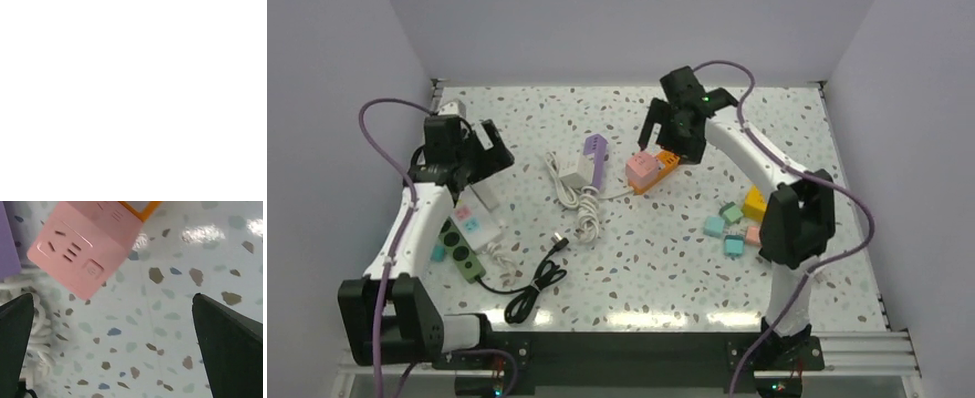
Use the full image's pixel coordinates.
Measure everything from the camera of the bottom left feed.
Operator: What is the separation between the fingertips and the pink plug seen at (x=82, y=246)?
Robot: 56 millimeters
